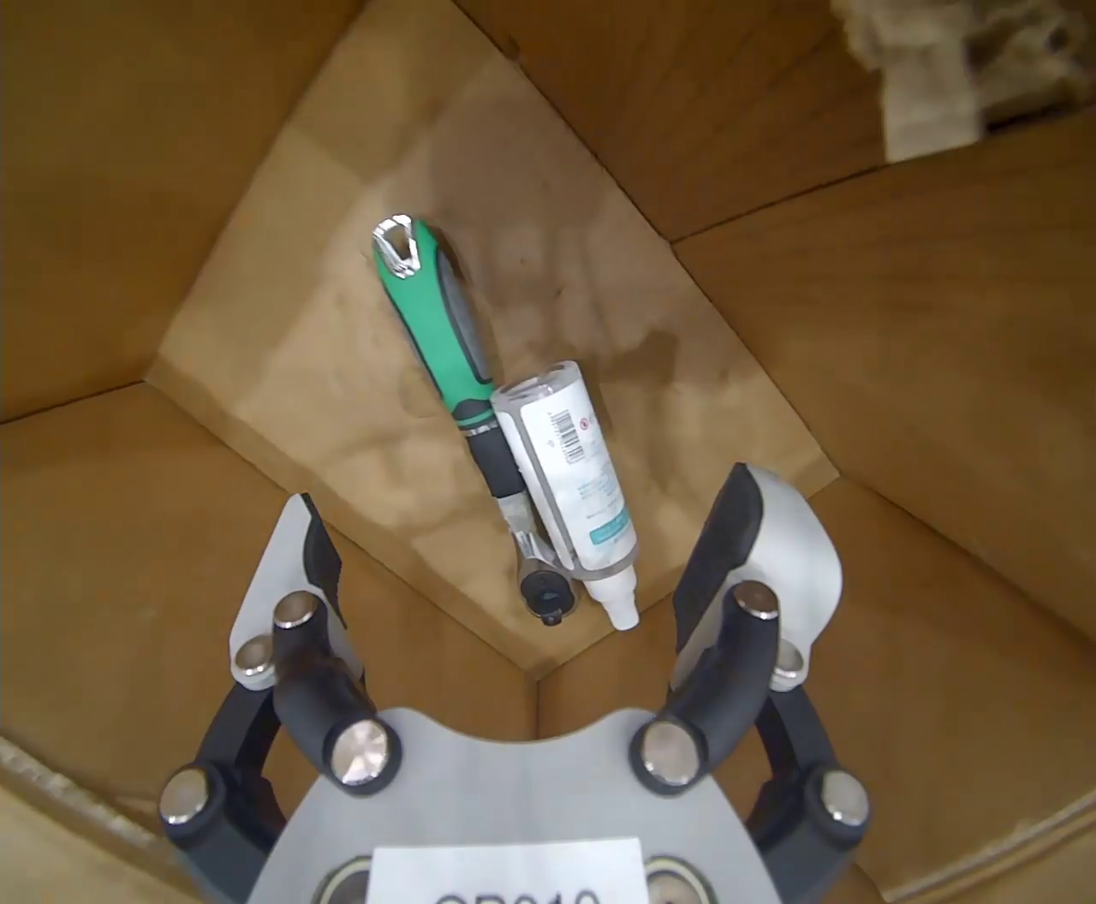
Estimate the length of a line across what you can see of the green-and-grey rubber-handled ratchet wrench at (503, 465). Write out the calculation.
Real size ≈ 20.6 cm
Opposite edges: (391, 216), (569, 612)
Size in pixels = √((569 - 391)² + (612 - 216)²) = 434 px
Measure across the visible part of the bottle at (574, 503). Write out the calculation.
Real size ≈ 3.7 cm
Opposite edges: (541, 517), (618, 485)
Size in pixels = √((618 - 541)² + (517 - 485)²) = 83 px
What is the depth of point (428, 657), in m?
0.231
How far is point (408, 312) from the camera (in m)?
0.175
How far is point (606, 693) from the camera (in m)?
0.231
